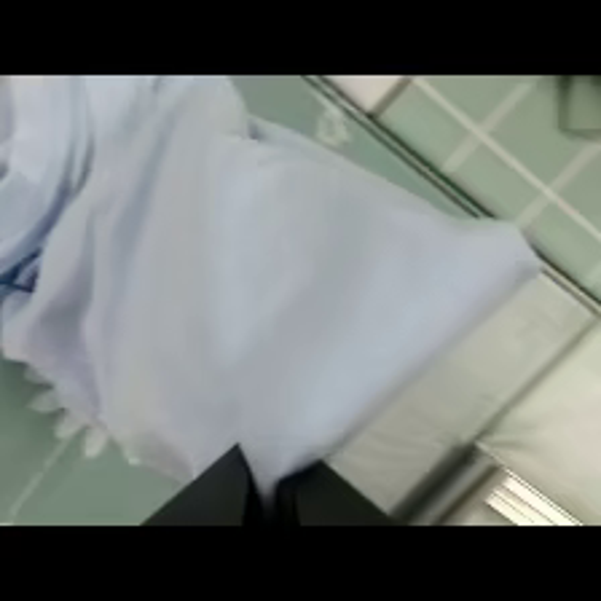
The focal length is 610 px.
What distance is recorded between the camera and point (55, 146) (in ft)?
1.17

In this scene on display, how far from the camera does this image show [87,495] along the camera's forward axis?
399mm

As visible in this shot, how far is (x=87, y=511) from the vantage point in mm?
400

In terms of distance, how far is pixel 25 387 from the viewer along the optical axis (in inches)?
15.28

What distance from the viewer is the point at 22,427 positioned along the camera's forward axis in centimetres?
39.1

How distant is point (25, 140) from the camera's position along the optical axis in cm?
35.8

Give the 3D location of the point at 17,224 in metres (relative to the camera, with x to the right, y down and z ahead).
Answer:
(-0.144, -0.065, 0.364)

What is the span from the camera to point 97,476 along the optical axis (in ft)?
1.30

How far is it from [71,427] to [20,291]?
0.09m

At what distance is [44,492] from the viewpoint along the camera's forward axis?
0.40 metres

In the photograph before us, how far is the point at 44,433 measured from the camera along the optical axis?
0.39 metres

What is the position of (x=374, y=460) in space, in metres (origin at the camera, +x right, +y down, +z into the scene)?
(0.074, 0.083, 0.403)

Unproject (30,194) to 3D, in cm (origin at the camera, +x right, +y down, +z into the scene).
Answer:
(-13.5, -8.2, 36.2)
